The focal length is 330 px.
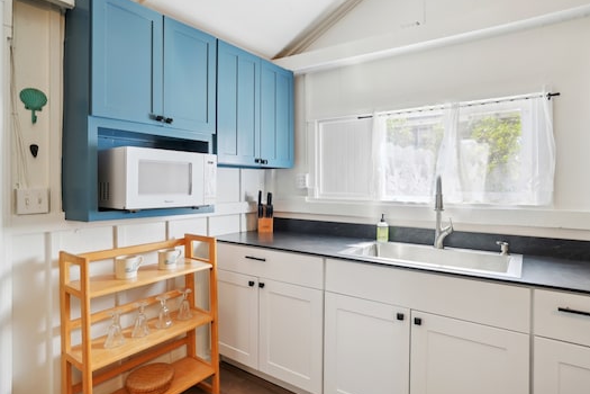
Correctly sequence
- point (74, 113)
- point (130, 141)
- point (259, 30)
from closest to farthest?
point (74, 113) < point (130, 141) < point (259, 30)

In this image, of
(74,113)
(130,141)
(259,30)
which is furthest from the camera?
(259,30)

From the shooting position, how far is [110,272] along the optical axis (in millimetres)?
1905

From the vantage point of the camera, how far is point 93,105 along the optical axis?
1566 millimetres

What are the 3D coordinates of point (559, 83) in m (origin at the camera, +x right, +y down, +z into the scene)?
(1.47, -0.63, 1.84)

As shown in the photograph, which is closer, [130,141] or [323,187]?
[130,141]

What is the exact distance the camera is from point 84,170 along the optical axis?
1.59 metres

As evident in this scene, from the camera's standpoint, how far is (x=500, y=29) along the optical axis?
75.6 inches

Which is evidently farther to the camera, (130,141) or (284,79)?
(284,79)

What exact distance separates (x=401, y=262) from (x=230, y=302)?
47.7 inches

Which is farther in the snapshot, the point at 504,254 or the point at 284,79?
the point at 284,79

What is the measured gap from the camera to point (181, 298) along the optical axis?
2.14 metres

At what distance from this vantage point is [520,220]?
6.31 ft

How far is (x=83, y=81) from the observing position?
1588 millimetres

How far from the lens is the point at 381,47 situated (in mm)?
2251

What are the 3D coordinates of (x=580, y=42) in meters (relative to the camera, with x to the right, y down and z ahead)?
(1.54, -0.83, 1.78)

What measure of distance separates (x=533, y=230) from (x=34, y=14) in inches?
112

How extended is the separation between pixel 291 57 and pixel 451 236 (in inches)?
70.0

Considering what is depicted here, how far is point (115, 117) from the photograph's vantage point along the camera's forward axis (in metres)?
1.65

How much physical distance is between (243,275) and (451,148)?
159 cm

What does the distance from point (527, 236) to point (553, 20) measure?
1.20 metres

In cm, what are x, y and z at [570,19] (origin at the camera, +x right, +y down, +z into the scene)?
(150, -96, 180)

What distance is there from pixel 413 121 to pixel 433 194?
530mm
